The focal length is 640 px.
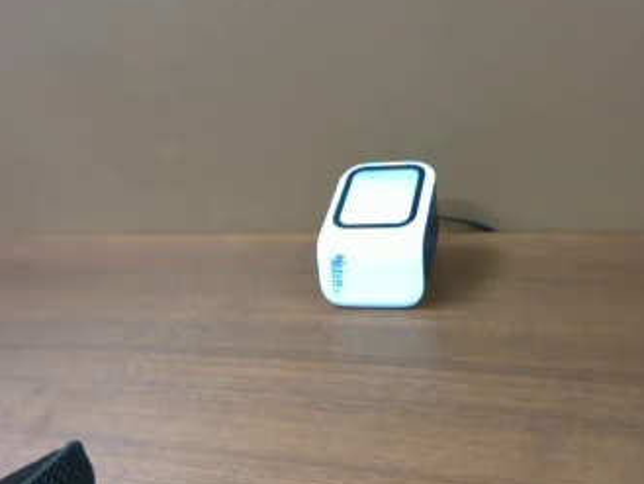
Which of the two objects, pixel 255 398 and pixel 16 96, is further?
pixel 16 96

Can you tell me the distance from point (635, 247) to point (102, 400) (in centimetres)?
45.4

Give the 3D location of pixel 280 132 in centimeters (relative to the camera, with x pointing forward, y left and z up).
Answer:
(66.5, 4.0, 11.3)

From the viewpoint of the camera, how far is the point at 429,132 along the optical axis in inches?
23.92

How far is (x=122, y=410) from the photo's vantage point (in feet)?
1.496

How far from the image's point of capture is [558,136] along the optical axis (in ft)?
1.845

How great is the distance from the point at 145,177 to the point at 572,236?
18.66 inches

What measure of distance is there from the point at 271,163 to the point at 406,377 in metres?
0.330

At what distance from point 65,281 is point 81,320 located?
0.108m

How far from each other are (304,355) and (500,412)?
15.8cm

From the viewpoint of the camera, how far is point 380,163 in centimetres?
57.8

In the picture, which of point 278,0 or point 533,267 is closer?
point 533,267

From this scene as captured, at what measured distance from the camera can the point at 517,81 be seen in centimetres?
55.5

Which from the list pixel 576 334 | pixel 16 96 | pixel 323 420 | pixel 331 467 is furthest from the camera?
pixel 16 96

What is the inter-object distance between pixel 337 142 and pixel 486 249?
18.6cm

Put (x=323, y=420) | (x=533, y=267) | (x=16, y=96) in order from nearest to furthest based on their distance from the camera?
(x=323, y=420) → (x=533, y=267) → (x=16, y=96)

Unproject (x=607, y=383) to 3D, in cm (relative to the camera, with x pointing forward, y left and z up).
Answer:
(38.1, -18.1, -8.9)

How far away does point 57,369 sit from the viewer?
52.6 cm

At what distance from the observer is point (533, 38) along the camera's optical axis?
53.4 cm

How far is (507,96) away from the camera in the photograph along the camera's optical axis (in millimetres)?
565

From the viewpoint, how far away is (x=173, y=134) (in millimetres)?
714

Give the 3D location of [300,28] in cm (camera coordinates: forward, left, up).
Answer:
(60.9, 1.8, 20.2)

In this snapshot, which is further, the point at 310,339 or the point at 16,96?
the point at 16,96
